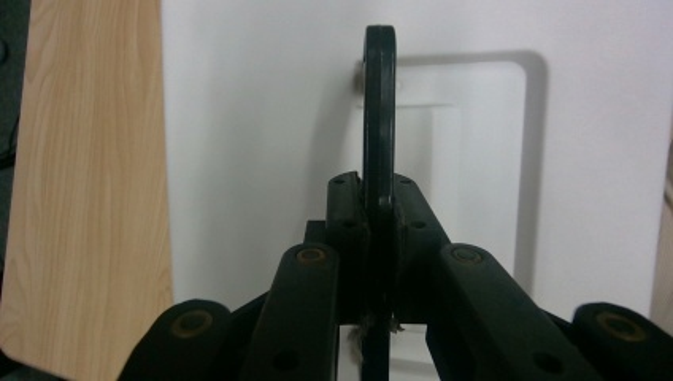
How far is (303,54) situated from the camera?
12.16 inches

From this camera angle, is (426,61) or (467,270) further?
(426,61)

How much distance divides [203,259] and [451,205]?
0.797 feet

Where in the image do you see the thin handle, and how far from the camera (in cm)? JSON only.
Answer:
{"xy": [380, 119], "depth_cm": 9.1}

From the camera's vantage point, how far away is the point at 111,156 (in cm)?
35.2

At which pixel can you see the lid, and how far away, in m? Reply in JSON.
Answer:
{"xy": [254, 143], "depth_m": 0.324}

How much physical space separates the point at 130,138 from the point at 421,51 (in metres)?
0.292

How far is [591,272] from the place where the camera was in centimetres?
28.4

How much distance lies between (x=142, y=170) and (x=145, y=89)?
0.264 feet

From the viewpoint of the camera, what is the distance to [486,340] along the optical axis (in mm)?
54

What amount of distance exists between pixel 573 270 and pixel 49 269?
526 millimetres

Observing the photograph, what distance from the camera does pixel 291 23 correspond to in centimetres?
30.8

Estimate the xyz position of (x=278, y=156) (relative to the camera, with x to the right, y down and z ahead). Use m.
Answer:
(-0.054, -0.032, 0.322)

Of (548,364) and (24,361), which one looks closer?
(548,364)

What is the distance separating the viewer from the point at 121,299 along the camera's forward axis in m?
0.368

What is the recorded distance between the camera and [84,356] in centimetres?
38.5

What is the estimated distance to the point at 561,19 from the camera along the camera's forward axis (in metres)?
0.272

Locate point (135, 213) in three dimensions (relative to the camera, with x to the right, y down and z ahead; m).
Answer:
(-0.207, 0.023, 0.354)

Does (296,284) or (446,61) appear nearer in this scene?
(296,284)
